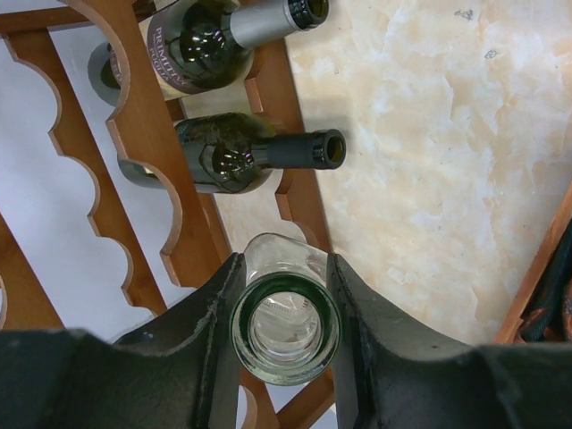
How far is the point at <215, 382> from me, looking through this camera? [inches] Leave out the unit. 3.3
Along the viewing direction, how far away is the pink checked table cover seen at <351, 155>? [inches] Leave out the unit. Not in the image.
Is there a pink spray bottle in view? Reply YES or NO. NO.
depth from camera for the point at <537, 122>
[inches] Leave out the unit. 7.9
Point to the wine rack. <143, 134>
